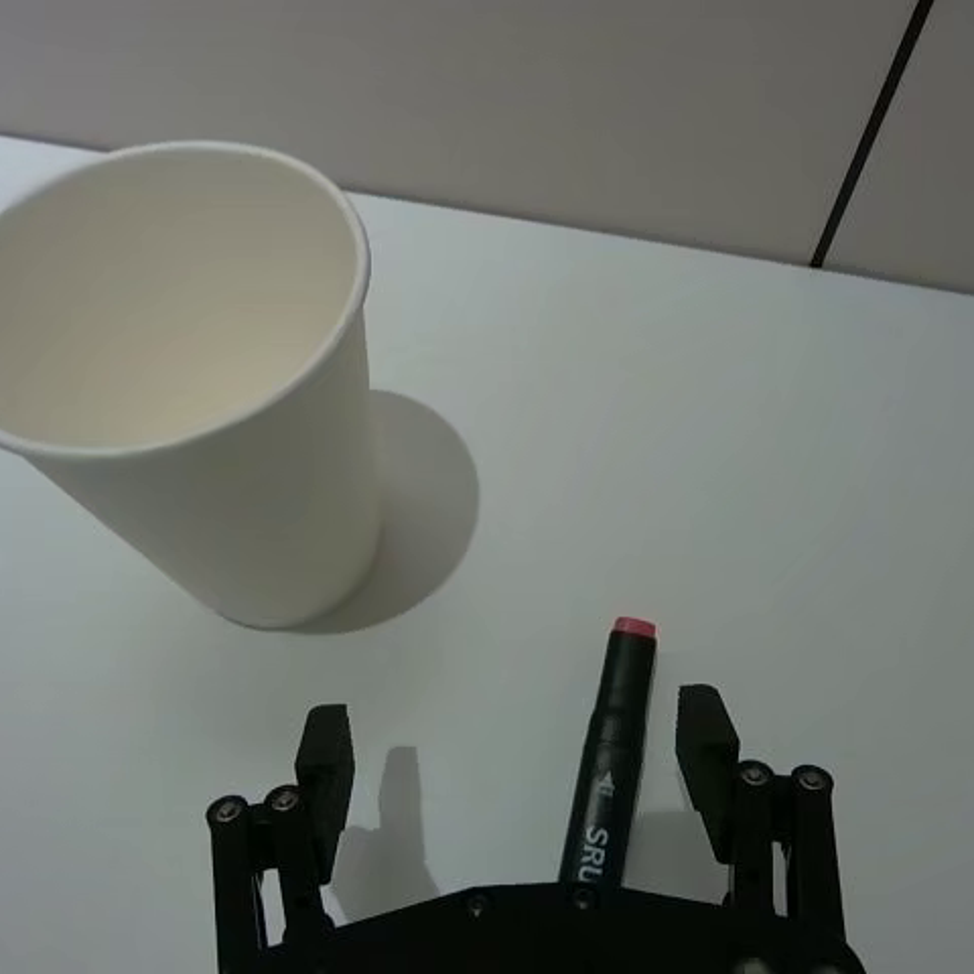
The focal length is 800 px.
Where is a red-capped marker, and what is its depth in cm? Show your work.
Pixel: (611, 780)
Endpoints: (585, 748), (641, 758)
Apparent span = sqrt((641 - 585)^2 + (758 - 748)^2) = 57 px
Physical span ≈ 1.5 cm
Distance = focal length * physical span / apparent span = 800 * 1.5 / 57 = 21.1 cm
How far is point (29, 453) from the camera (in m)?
0.142
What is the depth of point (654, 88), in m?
0.265
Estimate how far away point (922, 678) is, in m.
0.228
